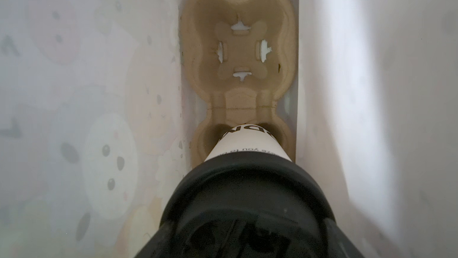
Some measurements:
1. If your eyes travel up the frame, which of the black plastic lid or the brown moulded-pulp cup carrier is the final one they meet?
The brown moulded-pulp cup carrier.
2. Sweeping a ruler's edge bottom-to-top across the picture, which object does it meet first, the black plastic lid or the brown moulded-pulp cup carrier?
The black plastic lid.
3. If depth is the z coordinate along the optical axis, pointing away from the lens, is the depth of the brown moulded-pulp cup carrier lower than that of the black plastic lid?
No.
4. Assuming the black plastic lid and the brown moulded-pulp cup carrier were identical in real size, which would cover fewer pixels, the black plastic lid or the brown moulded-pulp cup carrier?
The brown moulded-pulp cup carrier.
